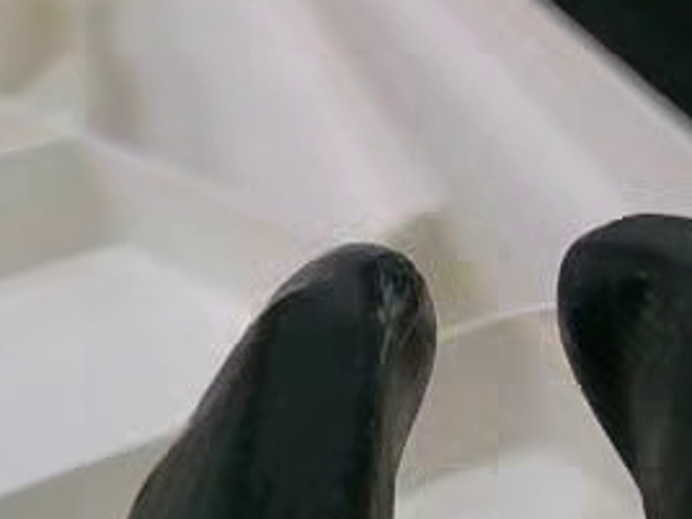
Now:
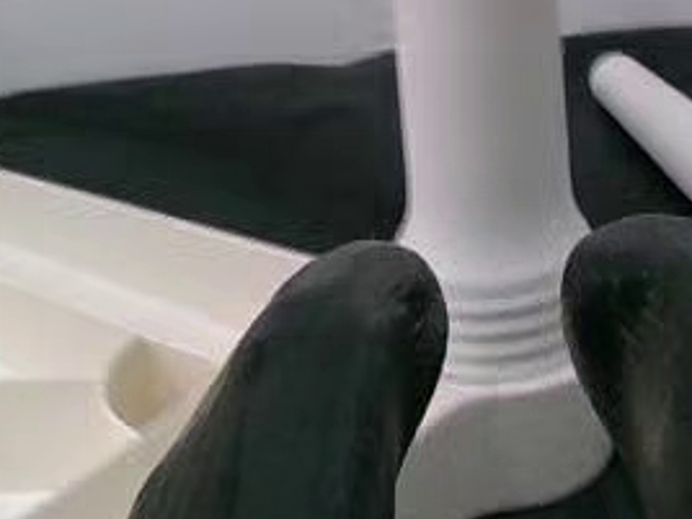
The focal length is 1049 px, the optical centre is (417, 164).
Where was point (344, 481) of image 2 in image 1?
on the gripper
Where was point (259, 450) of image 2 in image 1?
on the gripper
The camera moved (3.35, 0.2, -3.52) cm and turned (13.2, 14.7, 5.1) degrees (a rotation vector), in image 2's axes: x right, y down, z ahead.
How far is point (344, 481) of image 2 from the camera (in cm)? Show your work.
Match in image 1: it moves with the camera, so can't triangulate
Depth ≈ 6.4 cm
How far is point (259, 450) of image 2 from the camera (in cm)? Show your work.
Match in image 1: it moves with the camera, so can't triangulate
Depth ≈ 6.5 cm
